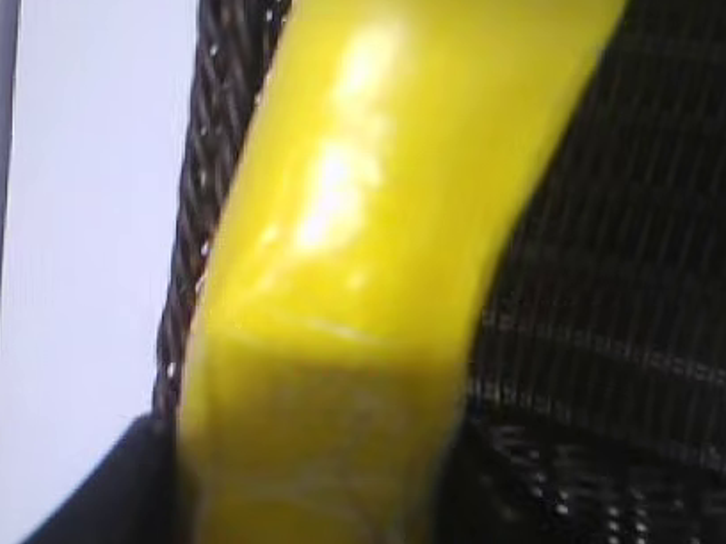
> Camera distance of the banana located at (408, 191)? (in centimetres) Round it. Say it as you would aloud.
nine centimetres
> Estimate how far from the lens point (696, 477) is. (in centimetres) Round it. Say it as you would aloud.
twenty-four centimetres
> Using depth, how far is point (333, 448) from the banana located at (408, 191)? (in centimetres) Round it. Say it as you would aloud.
three centimetres
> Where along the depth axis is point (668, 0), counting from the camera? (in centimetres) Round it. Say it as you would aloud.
twenty-two centimetres
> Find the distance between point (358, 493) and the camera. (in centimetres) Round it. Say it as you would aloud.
ten centimetres
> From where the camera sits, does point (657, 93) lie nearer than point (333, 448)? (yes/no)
no
